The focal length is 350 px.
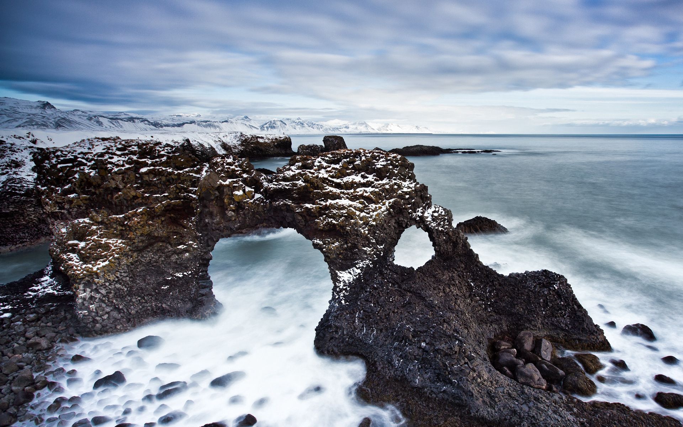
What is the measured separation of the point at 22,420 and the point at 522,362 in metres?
9.96

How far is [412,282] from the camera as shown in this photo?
28.9 feet

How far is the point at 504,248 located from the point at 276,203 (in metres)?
11.5

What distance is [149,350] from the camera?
862 centimetres

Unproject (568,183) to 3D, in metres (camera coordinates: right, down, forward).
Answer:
(22.04, -2.95, 33.91)

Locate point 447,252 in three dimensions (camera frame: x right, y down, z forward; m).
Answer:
(3.02, 1.10, 9.92)

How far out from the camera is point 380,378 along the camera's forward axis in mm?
7441

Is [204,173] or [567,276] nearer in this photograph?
[204,173]

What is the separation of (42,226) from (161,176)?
10812mm

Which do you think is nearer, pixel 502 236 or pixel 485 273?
pixel 485 273

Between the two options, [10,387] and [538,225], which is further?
[538,225]

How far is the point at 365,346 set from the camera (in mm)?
8141

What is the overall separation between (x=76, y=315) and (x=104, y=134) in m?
6.84

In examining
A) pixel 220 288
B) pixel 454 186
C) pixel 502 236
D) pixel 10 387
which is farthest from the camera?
pixel 454 186

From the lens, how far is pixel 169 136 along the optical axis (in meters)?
20.2

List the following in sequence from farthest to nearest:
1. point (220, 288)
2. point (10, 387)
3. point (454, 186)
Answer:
point (454, 186) → point (220, 288) → point (10, 387)

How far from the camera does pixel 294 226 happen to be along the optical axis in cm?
975

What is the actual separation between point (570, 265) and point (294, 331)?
11.9m

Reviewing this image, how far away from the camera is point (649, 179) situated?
3400cm

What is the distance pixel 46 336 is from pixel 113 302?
1526mm

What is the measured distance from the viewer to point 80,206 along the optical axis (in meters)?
9.20

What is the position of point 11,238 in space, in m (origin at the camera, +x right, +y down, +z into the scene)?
(-14.26, 1.10, 15.09)

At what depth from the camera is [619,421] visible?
20.4 feet
